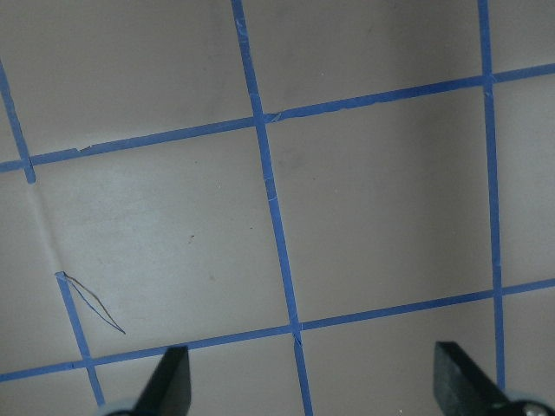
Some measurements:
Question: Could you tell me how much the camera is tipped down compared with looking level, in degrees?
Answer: approximately 77 degrees

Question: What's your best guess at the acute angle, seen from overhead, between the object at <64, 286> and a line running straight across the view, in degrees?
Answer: approximately 80 degrees

